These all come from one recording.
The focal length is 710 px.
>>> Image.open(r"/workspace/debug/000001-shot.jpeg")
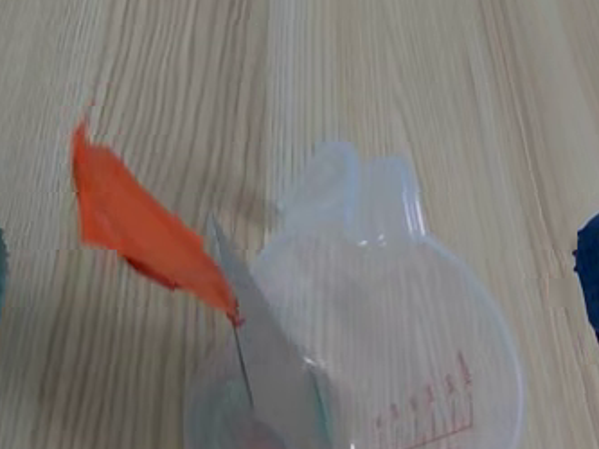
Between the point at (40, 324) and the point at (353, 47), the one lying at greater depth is the point at (353, 47).
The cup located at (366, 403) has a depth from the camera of 276 mm.
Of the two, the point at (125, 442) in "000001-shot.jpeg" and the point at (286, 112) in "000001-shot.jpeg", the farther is the point at (286, 112) in "000001-shot.jpeg".
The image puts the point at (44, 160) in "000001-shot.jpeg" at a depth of 287 mm.
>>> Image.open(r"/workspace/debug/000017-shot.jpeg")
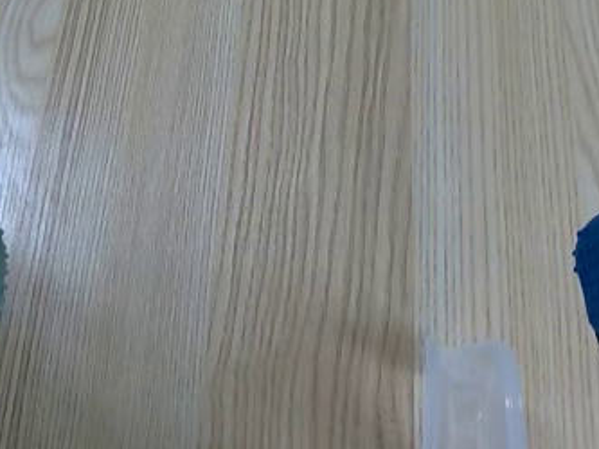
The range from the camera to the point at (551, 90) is 331 mm.
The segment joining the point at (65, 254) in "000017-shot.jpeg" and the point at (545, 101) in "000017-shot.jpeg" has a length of 230 mm.
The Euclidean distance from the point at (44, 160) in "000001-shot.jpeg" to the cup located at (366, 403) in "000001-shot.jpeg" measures 159 mm.
